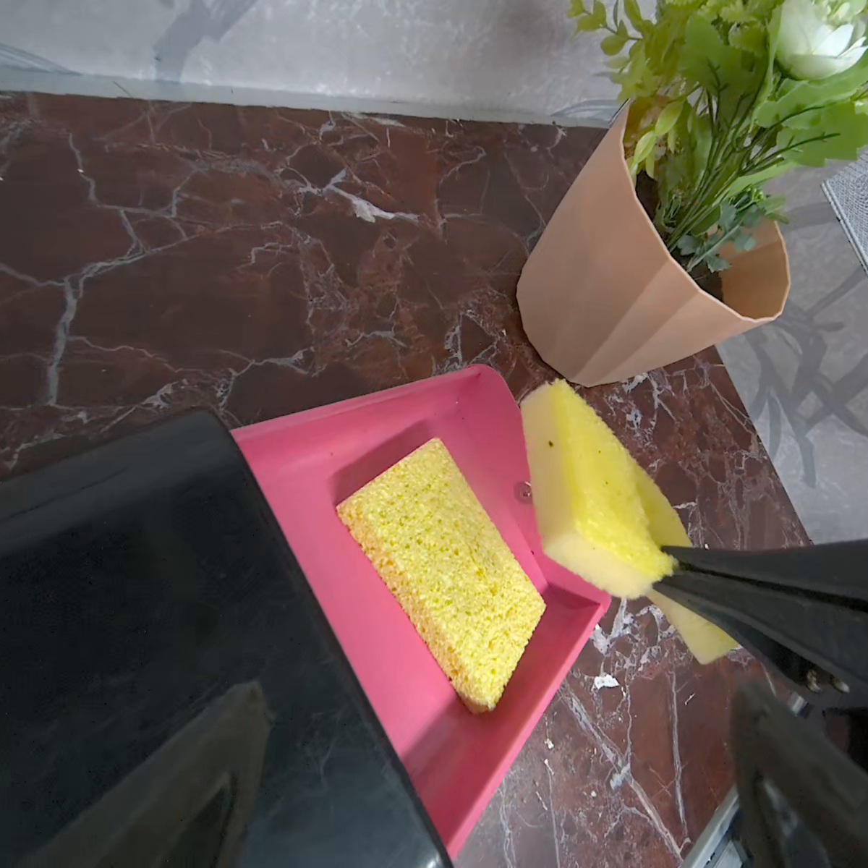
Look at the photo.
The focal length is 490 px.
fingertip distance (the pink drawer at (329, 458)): 17 cm
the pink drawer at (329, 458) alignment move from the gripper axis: left: 8 cm and down: 3 cm
